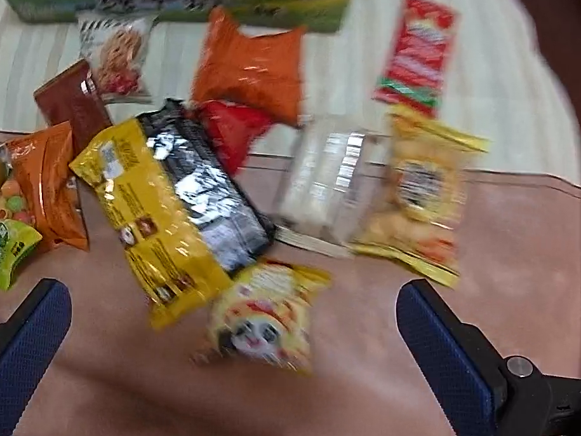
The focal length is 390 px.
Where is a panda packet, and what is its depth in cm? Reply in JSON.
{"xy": [265, 323], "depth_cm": 26.6}
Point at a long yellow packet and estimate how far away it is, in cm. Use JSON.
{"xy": [160, 221], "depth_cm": 30.1}
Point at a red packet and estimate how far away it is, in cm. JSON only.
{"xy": [418, 53], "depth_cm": 35.6}
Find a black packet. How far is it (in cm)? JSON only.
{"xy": [211, 183], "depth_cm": 31.1}
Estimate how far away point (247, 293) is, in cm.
28.9
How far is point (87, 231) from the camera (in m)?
0.332
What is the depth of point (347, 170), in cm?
30.8
